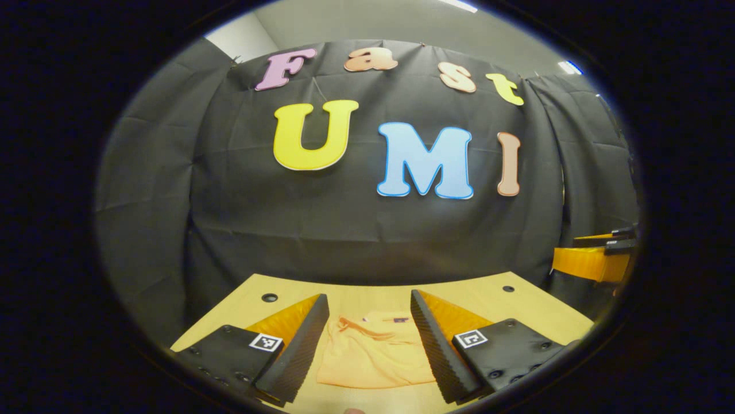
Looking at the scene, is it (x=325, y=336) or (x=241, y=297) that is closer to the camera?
(x=325, y=336)

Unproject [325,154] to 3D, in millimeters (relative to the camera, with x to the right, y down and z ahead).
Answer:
(-150, -232, 621)

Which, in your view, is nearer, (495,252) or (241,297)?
(241,297)

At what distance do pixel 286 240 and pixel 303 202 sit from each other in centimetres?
18.0

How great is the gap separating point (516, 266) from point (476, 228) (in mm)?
406

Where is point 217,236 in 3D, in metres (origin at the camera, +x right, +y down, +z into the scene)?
(-0.677, 0.127, 0.621)

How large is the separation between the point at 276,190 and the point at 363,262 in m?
0.45

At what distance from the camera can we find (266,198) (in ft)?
2.04

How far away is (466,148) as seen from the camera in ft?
2.00

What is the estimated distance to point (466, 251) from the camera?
2.154 ft

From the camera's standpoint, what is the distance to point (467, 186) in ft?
2.05

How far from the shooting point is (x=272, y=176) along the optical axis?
614mm

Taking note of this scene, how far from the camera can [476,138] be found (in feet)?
1.99

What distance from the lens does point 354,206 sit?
25.46 inches

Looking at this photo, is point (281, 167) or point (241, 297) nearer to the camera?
point (241, 297)

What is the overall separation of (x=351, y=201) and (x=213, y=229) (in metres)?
0.66

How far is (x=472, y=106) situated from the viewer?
58.9cm
